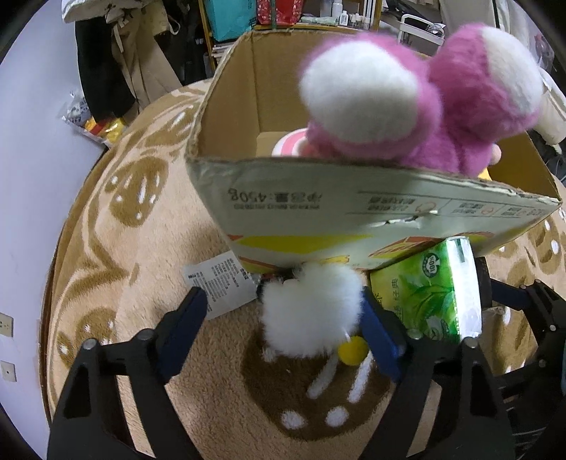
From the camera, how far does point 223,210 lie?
66 mm

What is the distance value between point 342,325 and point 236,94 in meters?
0.130

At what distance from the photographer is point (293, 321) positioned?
0.320 ft

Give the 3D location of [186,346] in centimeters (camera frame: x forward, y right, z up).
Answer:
(7.6, -3.9, -4.8)

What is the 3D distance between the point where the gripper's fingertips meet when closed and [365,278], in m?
0.064

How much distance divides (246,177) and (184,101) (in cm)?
35.5

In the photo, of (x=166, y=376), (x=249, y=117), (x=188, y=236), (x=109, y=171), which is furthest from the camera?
(x=109, y=171)

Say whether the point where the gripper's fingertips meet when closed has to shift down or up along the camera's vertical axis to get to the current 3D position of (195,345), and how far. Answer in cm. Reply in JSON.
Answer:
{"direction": "down", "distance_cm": 4.6}

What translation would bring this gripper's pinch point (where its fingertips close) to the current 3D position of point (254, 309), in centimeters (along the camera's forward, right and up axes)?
(1.2, -1.7, -1.9)

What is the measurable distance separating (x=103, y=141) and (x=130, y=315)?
97.0 cm

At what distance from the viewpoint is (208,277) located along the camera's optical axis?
145 millimetres

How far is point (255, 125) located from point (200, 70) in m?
0.899

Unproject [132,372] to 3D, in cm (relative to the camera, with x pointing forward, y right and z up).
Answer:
(4.6, -4.6, -4.4)

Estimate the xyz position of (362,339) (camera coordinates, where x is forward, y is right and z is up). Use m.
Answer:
(0.096, 0.042, -0.055)

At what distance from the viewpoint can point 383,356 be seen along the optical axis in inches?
2.63

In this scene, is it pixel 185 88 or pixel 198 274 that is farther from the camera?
pixel 185 88

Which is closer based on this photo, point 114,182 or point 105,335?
point 105,335

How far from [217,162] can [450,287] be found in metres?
0.107

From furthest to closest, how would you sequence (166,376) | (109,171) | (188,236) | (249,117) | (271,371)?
(109,171), (188,236), (249,117), (271,371), (166,376)

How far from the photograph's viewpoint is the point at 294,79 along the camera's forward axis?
147 millimetres

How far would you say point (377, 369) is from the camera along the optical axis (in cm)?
12.3

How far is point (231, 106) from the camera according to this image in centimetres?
9.1

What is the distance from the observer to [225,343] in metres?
0.132

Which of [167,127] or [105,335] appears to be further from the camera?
[167,127]

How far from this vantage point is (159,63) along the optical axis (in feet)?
1.863

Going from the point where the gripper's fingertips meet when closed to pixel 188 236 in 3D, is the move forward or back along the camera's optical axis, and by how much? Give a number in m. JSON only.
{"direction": "forward", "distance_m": 0.039}

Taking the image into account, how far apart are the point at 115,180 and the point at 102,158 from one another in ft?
0.404
